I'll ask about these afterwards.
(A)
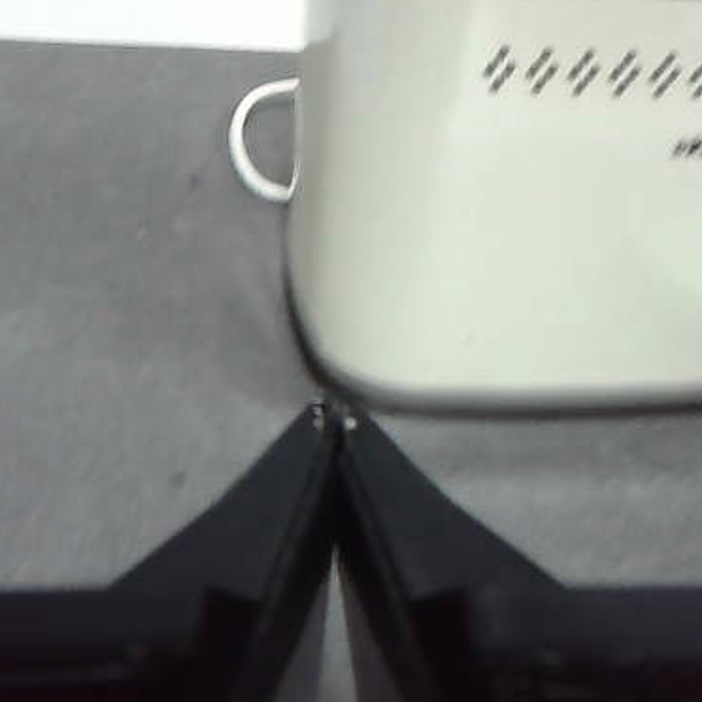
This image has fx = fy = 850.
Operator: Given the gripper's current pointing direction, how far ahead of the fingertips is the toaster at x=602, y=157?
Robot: 0.159 m
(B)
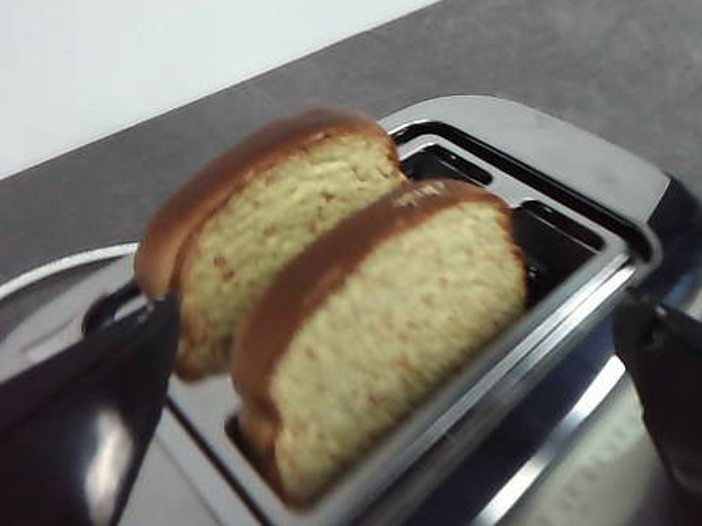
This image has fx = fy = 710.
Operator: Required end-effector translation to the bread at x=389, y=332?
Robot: left by 0.003 m, down by 0.047 m, forward by 0.066 m
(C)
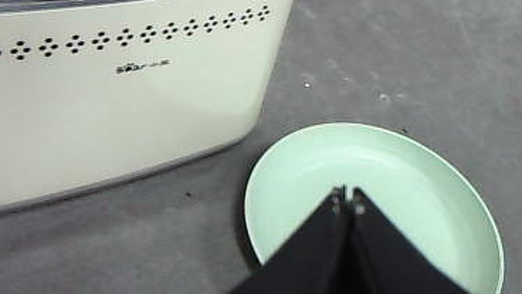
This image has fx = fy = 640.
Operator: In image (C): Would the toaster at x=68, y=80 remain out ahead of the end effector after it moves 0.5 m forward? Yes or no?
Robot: no
